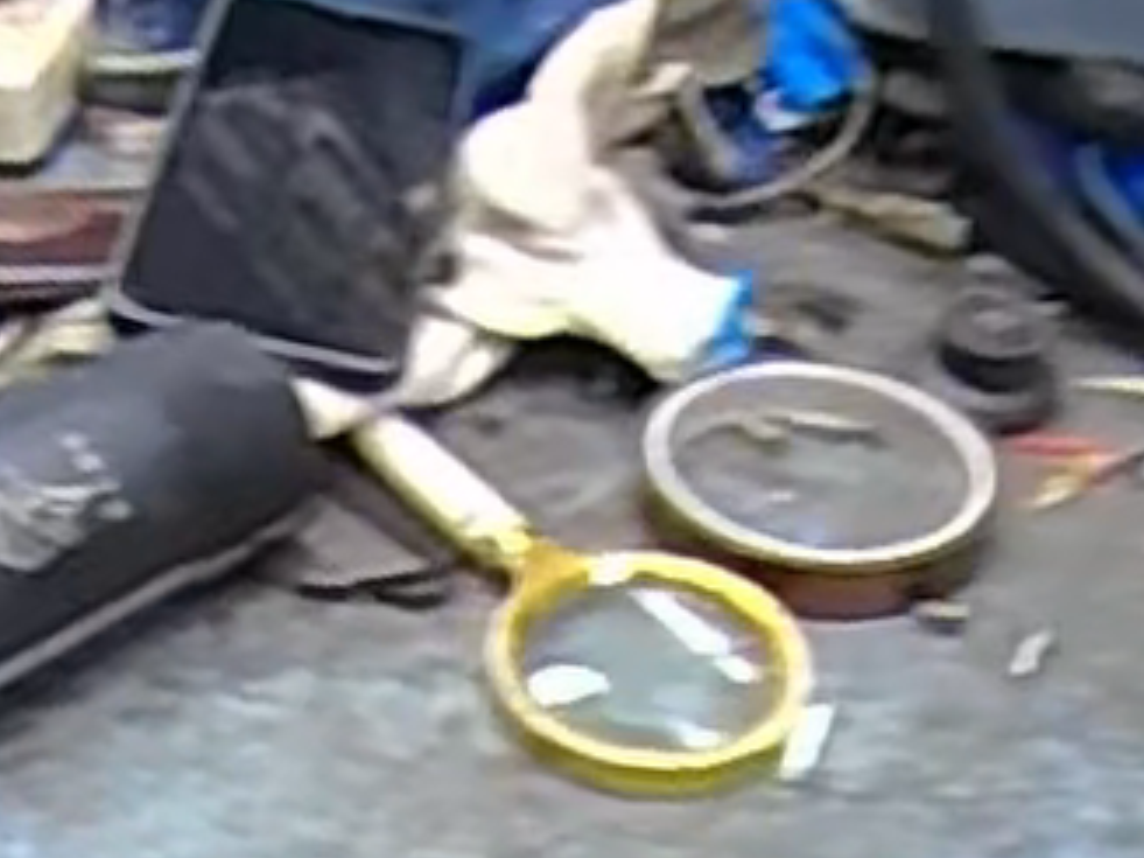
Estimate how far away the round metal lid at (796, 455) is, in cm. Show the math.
Edge pixels: (640, 434), (997, 496)
Real size ≈ 9.1 cm
Apparent size = √((997 - 640)² + (496 - 434)²) = 362 px
Focal length ≈ 2470 px
Distance from the camera = focal length · real size / apparent size = 2470 · 9.1 / 362 = 62.1 cm
